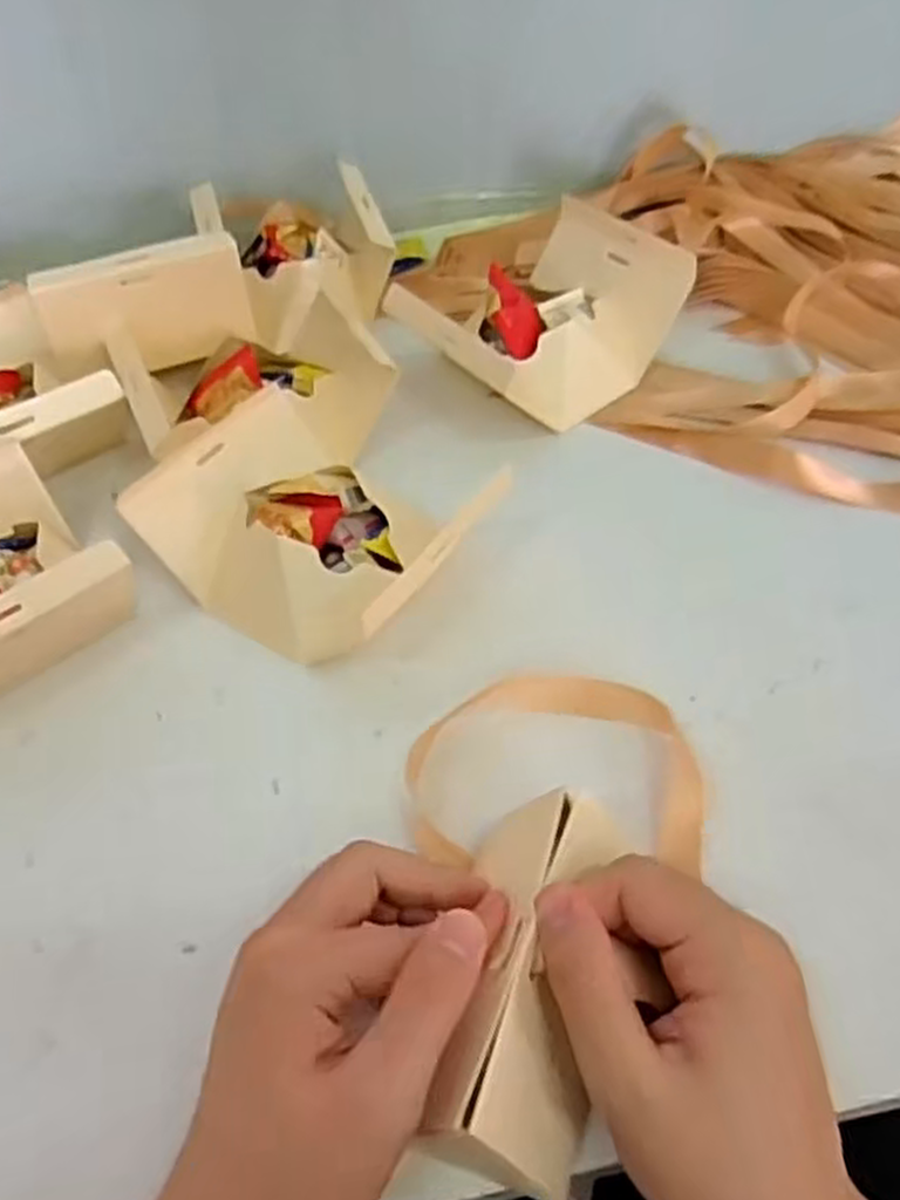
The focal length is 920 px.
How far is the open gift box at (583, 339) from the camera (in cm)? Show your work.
Edge pixels: (392, 283), (588, 420)
Actual size ~ 16.1 cm
Size in pixels = sqrt((588 - 392)**2 + (420 - 283)**2) = 239 px
Depth = focal length * actual size / size in pixels = 920 * 16.1 / 239 = 62.0 cm
